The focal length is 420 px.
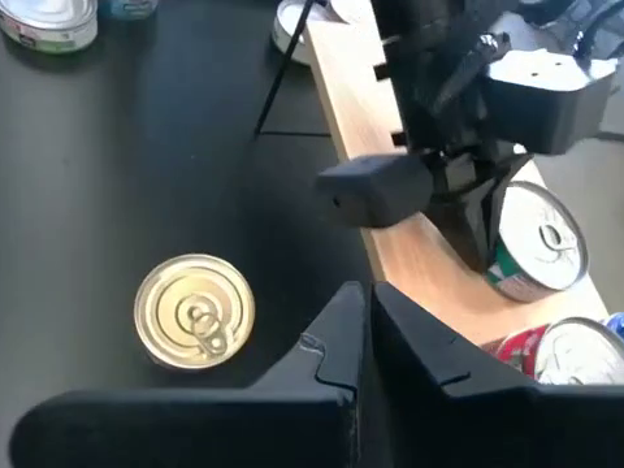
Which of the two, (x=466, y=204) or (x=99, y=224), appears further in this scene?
(x=99, y=224)

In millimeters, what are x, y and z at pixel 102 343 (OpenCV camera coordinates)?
(-160, 84, 330)

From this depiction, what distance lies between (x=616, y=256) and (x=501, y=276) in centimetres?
226.5

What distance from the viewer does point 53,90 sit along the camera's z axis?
412 millimetres

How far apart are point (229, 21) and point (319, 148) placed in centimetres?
21.0

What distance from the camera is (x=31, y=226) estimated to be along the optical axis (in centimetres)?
35.0

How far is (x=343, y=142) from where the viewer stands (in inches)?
12.04

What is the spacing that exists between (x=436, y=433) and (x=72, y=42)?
50.0cm

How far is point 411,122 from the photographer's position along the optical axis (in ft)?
0.787

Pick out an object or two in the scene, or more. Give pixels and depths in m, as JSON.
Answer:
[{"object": "green label", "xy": [538, 250], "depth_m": 0.272}]

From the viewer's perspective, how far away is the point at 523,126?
20.1cm

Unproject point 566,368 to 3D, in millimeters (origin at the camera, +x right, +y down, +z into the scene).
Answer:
(134, 71, 214)

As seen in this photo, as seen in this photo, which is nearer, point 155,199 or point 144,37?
point 155,199

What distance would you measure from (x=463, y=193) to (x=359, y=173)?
0.229ft

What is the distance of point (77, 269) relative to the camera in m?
0.348

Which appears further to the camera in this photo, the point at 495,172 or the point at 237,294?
the point at 237,294

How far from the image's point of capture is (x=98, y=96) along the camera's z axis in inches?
16.75

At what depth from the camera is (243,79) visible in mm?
505
